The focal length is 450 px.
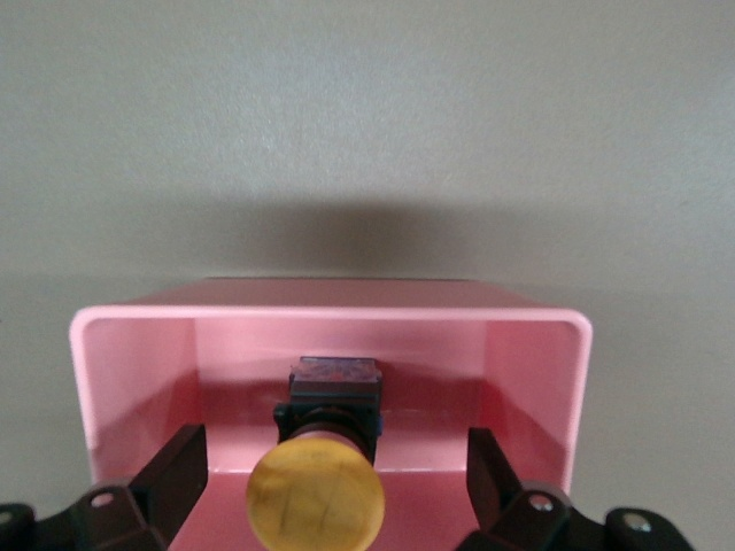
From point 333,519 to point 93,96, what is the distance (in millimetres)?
176

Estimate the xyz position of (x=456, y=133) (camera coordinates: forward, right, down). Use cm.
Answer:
(18.2, 3.5, -5.9)

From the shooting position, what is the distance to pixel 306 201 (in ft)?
0.60

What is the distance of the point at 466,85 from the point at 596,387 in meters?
0.15

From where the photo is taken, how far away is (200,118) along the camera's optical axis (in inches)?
6.91

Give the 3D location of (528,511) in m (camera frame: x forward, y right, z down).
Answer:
(0.101, 0.036, 0.054)

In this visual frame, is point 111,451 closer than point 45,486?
Yes

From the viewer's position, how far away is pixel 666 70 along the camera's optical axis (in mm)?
180

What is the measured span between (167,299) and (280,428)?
0.06 metres

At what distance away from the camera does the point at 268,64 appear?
0.17 m

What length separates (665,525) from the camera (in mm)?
96

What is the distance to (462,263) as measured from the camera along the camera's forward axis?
19.3 centimetres

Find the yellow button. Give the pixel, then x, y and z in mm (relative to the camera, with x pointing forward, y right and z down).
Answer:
[317,501], at (120, -14, 61)

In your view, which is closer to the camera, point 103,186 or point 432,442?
point 103,186

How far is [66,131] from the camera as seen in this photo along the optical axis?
17.4 centimetres

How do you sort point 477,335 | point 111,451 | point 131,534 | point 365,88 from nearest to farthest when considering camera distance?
point 131,534, point 111,451, point 365,88, point 477,335

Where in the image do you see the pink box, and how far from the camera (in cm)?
(334, 311), 12.8 cm

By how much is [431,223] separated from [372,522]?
115 mm

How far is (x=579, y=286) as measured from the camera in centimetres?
19.8
